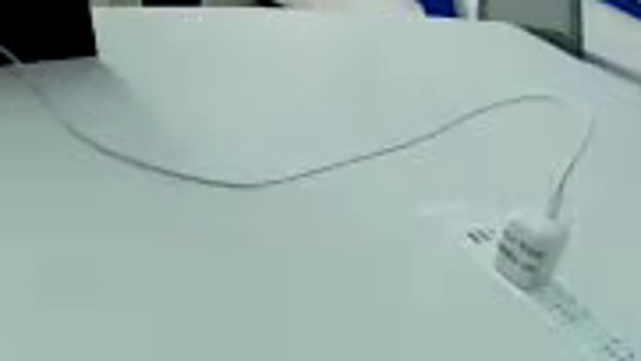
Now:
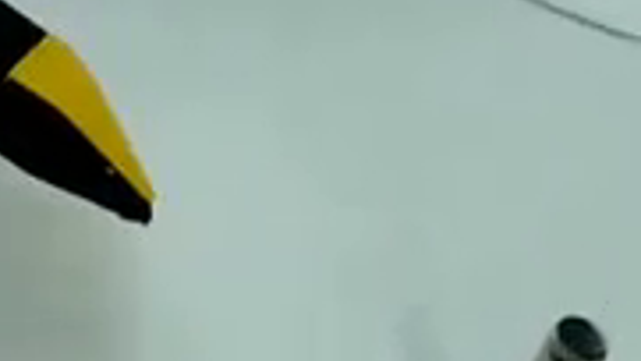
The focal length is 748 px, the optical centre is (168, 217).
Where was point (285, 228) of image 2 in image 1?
out of view
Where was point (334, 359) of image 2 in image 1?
out of view
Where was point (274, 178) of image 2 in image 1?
out of view
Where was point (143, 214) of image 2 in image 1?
out of view
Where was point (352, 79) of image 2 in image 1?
out of view
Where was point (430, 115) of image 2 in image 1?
[54, 287]
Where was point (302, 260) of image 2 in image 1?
out of view
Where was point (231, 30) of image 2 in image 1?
out of view
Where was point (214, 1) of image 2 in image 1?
out of view
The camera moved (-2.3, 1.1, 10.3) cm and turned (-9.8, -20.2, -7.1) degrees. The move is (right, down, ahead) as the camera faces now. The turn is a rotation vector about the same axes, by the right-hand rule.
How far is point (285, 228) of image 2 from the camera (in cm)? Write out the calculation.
Same point in image 1: out of view, so can't triangulate
Estimated depth ~ 22.1 cm
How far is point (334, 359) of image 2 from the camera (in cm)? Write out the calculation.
Same point in image 1: out of view, so can't triangulate
Estimated depth ~ 18.6 cm
